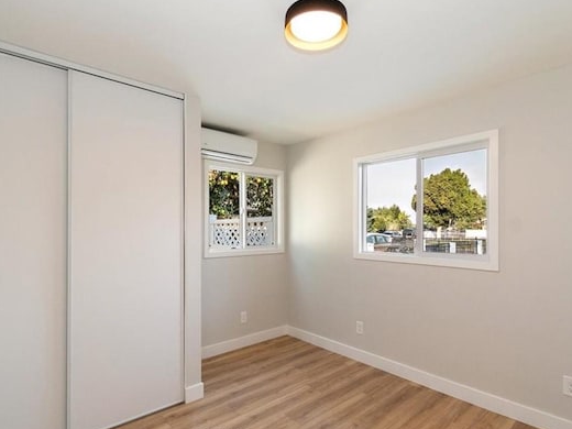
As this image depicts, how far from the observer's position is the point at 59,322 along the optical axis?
6.95 feet

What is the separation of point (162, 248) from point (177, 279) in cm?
28

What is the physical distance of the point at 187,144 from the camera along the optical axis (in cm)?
261

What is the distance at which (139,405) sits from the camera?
2371 mm

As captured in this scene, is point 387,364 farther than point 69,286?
Yes

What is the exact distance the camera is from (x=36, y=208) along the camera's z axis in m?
2.05

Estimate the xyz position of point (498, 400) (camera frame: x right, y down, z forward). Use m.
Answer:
(1.53, 1.34, 2.37)

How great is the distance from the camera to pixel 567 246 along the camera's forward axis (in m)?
2.09

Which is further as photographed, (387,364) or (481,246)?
(387,364)

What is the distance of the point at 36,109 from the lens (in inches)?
80.7

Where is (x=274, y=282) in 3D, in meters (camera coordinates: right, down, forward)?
(-0.14, 0.83, 4.09)

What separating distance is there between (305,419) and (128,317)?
142 centimetres

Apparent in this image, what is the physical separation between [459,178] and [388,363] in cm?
178

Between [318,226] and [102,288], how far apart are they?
227 centimetres

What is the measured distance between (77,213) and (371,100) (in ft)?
7.52

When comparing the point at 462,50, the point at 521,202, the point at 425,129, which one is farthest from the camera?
the point at 425,129

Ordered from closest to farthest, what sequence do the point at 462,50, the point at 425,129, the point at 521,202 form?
the point at 462,50
the point at 521,202
the point at 425,129

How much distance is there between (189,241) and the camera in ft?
8.56

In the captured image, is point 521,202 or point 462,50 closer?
point 462,50

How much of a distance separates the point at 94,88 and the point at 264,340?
3.05 meters

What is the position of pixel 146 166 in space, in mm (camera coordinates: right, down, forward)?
(-998, -345, 2421)

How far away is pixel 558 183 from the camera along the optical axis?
213cm

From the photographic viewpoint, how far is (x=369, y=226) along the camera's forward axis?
3.47m
